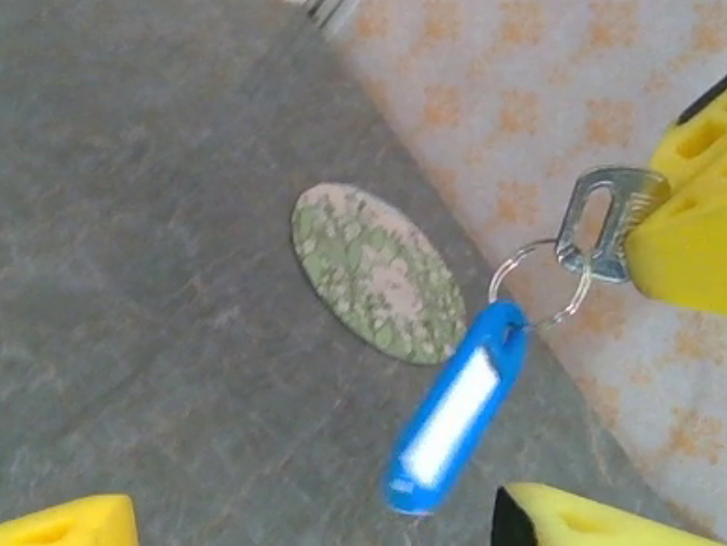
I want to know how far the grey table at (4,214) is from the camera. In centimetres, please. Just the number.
41.5
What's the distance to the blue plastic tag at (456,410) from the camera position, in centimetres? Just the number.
14.4
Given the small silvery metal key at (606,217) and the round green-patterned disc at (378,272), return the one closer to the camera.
small silvery metal key
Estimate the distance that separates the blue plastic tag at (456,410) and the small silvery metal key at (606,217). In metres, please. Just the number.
0.056
